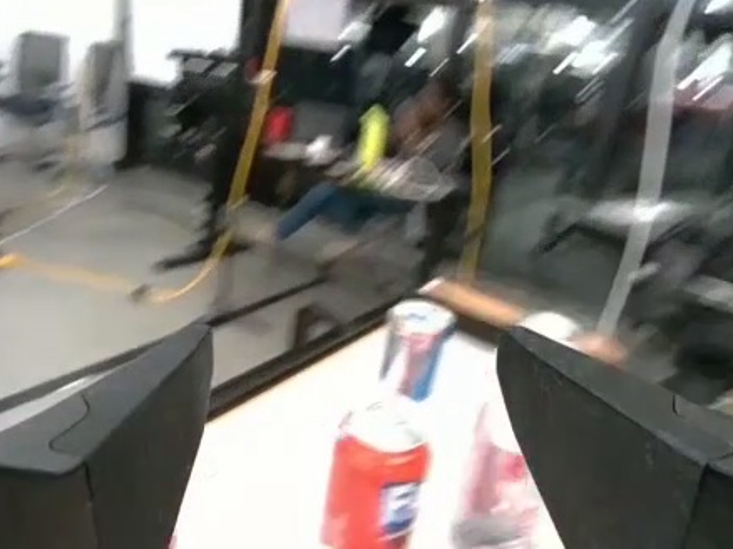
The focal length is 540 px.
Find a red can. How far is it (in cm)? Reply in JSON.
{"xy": [382, 459], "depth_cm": 32.0}
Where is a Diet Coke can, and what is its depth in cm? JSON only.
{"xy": [419, 320], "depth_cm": 46.9}
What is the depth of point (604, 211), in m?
1.04
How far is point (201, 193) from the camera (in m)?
4.26
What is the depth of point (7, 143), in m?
4.19
